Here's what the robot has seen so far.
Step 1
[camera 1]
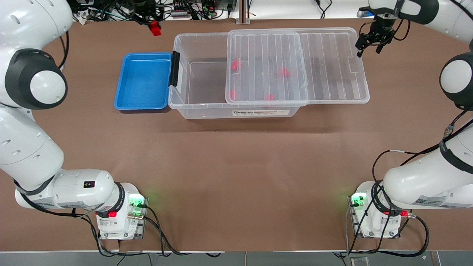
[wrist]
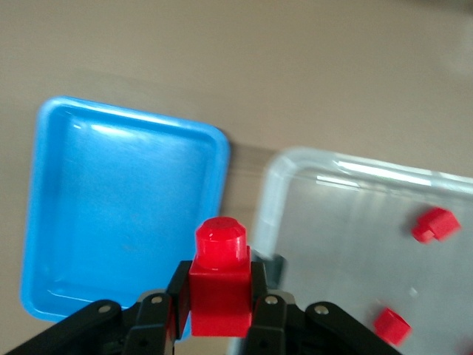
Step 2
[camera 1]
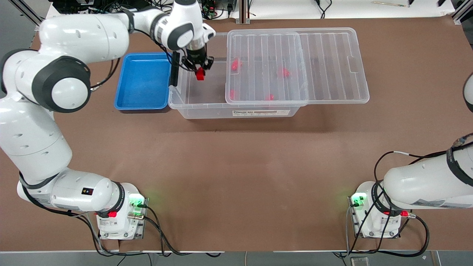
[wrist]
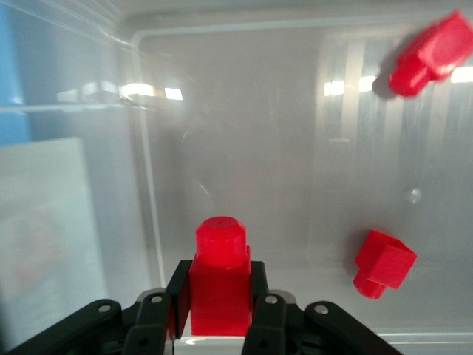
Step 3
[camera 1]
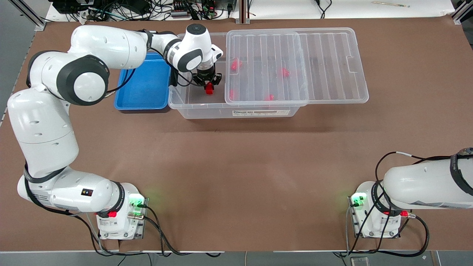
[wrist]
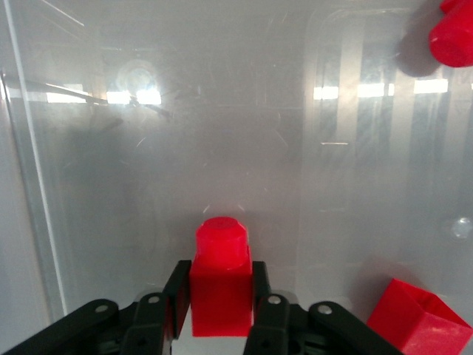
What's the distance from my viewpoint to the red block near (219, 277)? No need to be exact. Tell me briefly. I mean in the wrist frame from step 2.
Close to 14 cm.
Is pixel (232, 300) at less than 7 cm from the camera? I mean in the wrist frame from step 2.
No
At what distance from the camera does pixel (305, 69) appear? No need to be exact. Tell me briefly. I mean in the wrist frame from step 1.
About 41 cm.
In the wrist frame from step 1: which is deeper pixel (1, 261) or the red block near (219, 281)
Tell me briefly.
Pixel (1, 261) is the more distant one.
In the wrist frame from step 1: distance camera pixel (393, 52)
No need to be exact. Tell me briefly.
Depth: 40 cm.
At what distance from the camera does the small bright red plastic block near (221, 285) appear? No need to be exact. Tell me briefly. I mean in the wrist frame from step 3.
Maybe 14 cm.
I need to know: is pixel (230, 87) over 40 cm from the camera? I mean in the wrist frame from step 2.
No
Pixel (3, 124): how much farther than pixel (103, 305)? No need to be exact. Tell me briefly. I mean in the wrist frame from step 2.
Roughly 13 cm farther from the camera.
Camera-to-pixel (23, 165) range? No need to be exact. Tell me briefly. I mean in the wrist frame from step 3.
Approximately 16 cm.
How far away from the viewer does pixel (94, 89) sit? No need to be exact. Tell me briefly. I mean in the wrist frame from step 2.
25 cm or so.
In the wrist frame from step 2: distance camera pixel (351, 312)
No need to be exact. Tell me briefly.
I'd estimate 29 cm.
